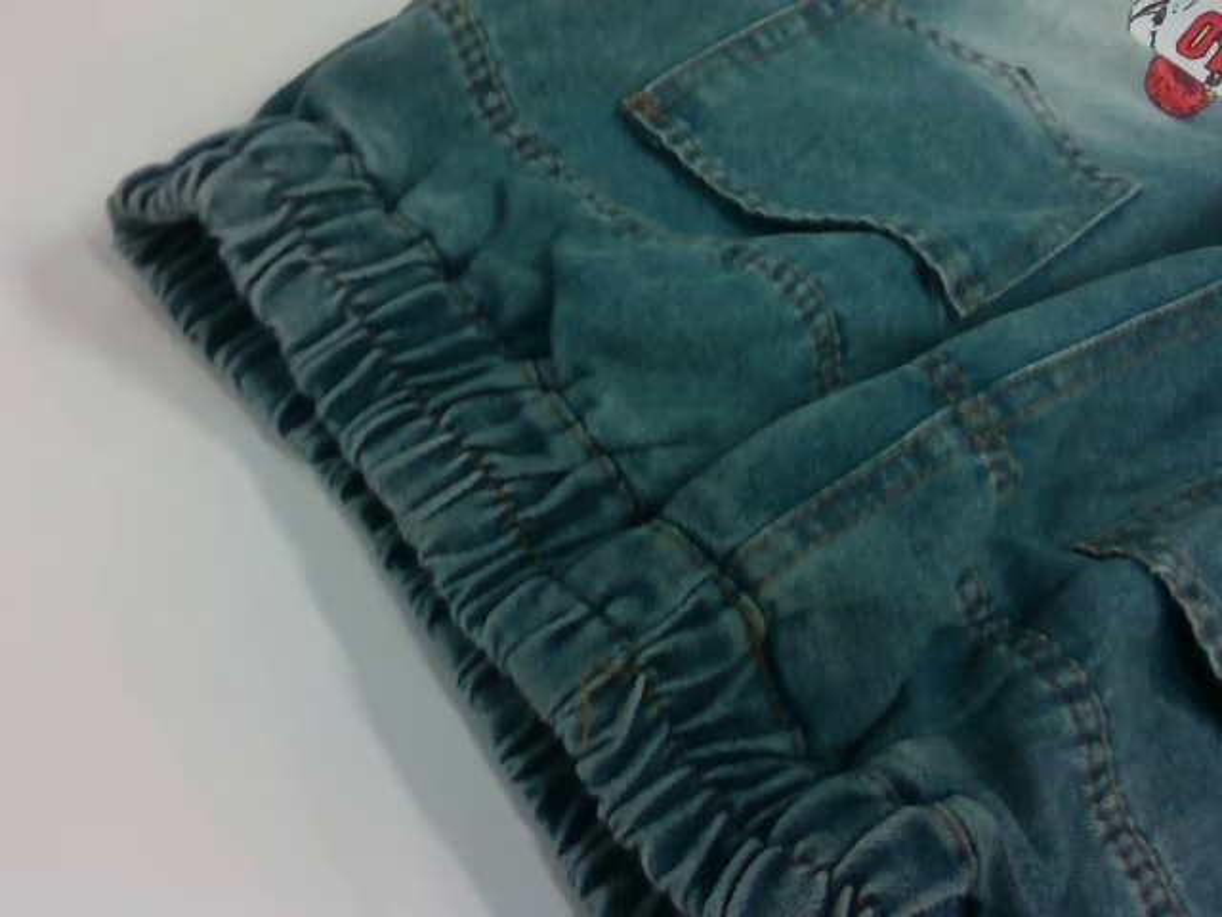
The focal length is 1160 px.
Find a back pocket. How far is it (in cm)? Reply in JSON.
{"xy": [837, 115], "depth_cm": 33.5}
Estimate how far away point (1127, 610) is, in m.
0.249
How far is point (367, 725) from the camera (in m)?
0.208
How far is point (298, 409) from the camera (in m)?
0.235
